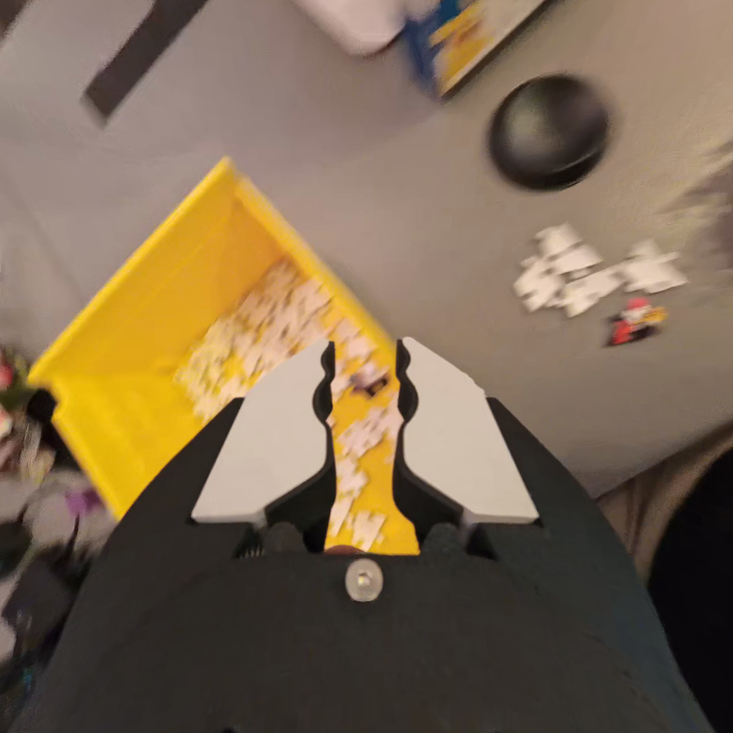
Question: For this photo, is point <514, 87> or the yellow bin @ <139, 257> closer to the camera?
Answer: the yellow bin @ <139, 257>

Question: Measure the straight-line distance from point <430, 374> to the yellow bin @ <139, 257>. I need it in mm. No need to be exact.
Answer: 209 mm

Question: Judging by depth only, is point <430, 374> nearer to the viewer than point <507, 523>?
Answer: no

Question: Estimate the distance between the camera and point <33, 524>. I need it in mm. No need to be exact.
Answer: 371 mm

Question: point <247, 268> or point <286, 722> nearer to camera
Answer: point <286, 722>

